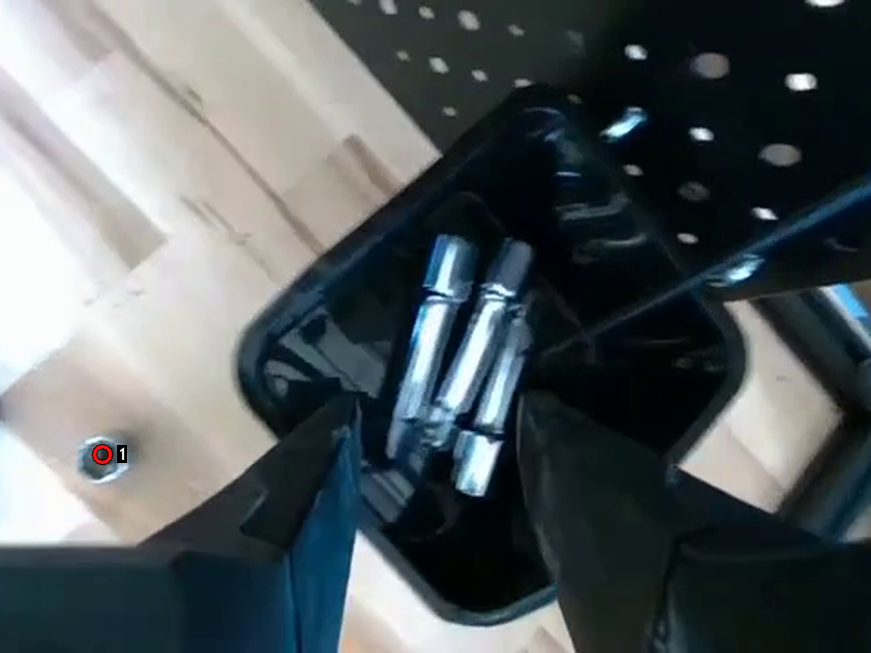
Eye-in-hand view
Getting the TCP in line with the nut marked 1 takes 10.7 centimetres left and 5.9 centimetres down.
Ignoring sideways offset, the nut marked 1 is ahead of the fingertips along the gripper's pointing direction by 7.8 centimetres.
